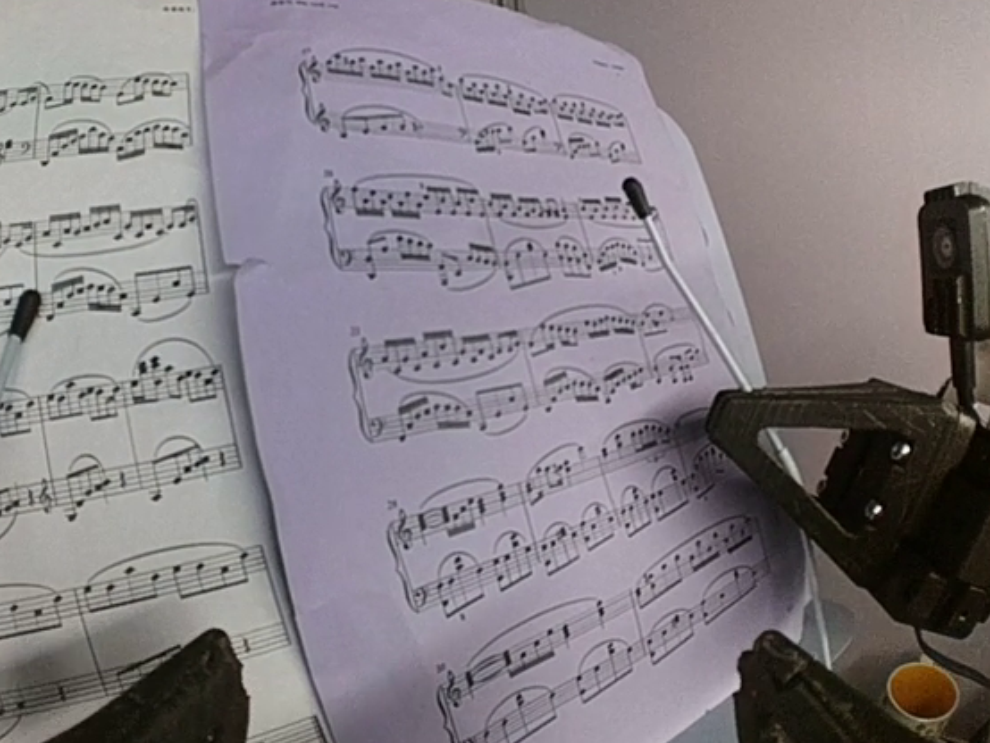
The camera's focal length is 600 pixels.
1. Which way do you tap the white page at x=59, y=274, left or right in this view, to close the gap between it and the lilac-tinted page at x=506, y=452?
right
2. Is pulling the white page at x=59, y=274 to the left in the photo a way to move it away from the lilac-tinted page at x=506, y=452?
yes
